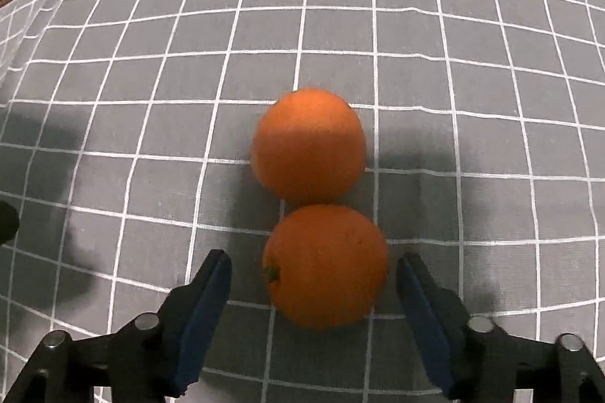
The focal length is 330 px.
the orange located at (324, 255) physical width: 4.1 centimetres
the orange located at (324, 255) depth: 10.0 centimetres
